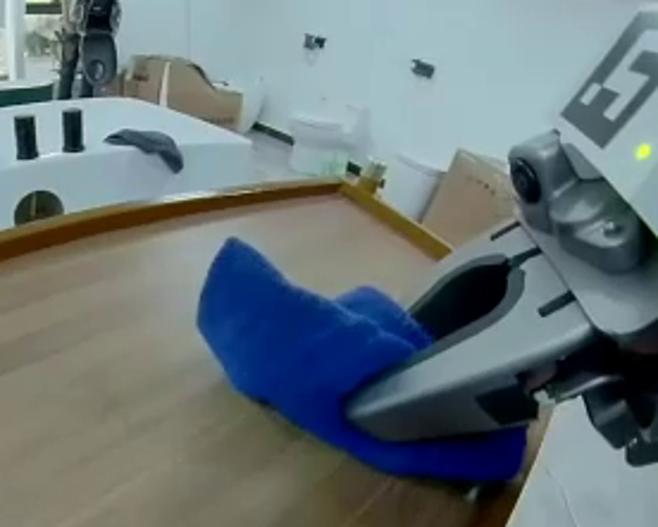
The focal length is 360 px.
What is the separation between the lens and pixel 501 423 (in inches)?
4.80

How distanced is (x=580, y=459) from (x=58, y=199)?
2.057 metres

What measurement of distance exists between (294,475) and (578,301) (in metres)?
0.125

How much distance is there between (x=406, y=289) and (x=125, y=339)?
0.720 feet

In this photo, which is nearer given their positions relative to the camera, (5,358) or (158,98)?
(5,358)

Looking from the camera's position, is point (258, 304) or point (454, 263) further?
point (454, 263)

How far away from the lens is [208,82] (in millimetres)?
2833

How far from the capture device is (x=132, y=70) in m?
2.678

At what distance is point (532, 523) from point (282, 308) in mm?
1373

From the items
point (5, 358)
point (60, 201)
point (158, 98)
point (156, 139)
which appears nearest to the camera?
point (5, 358)

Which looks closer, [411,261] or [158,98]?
[411,261]

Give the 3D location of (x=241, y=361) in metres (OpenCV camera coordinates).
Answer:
(-0.036, 0.040, 0.143)

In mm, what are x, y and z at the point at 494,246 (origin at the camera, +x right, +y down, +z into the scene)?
(75, -10, 168)

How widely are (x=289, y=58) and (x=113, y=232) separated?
13.371 feet

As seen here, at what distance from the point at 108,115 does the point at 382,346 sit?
1183mm

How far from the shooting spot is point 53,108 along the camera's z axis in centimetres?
99.9

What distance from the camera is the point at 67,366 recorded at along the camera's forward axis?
137 millimetres

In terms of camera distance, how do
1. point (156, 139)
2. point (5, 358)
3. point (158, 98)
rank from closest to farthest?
point (5, 358) → point (156, 139) → point (158, 98)

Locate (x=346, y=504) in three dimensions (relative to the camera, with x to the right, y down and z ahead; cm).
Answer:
(1.1, 10.1, 13.2)

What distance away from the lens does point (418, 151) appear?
322.1 centimetres

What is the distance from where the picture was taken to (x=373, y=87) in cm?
334.0

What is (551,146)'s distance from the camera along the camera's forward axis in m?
0.117

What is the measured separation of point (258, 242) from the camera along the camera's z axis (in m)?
0.284
